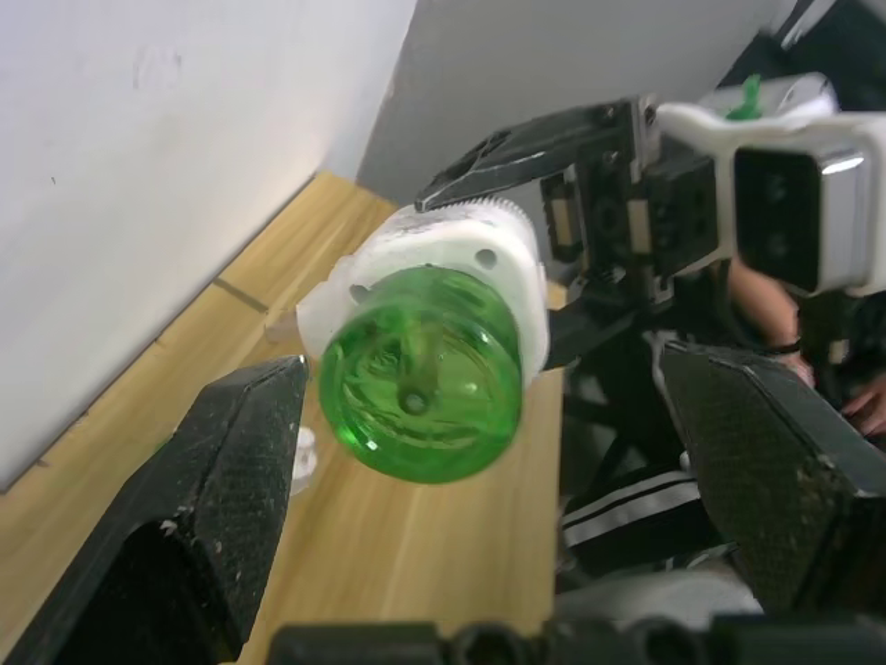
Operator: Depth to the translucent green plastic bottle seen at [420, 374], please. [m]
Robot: About 0.117 m from the camera.
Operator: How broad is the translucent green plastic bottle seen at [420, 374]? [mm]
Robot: About 44 mm across.
